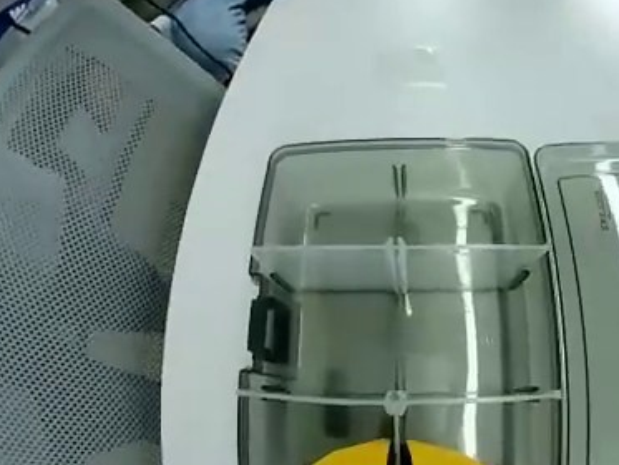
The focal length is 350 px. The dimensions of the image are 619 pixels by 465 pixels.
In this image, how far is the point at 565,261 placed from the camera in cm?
11.6

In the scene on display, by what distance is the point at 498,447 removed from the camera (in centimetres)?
11.8

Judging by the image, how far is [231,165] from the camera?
23.2 centimetres

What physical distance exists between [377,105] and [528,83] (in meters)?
0.12

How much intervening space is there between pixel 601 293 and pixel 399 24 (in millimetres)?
271

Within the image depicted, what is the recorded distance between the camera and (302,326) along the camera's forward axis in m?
0.17

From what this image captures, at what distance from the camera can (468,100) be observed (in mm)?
209

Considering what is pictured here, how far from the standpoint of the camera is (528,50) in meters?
0.22

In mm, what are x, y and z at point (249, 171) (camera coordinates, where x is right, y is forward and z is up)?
(-40, 224, 40)

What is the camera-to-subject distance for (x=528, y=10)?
25.2cm

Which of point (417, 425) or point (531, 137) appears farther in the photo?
point (531, 137)

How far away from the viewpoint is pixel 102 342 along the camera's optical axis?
0.20 metres

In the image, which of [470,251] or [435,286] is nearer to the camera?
[470,251]

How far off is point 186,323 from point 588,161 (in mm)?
227

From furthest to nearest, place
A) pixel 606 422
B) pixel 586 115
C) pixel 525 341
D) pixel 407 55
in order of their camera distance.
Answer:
pixel 407 55, pixel 586 115, pixel 525 341, pixel 606 422

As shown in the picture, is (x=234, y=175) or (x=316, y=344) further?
(x=234, y=175)

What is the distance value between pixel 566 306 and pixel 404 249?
71 mm

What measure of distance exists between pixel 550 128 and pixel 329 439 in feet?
0.75

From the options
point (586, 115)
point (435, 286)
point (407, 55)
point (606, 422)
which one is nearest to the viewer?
point (606, 422)

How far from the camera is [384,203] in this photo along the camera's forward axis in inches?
7.30

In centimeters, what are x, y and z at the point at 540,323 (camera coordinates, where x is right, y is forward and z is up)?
(9.0, 11.2, -3.4)

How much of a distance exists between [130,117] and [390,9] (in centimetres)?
24.6

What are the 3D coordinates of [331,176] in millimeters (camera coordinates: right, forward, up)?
(10, 173, 28)
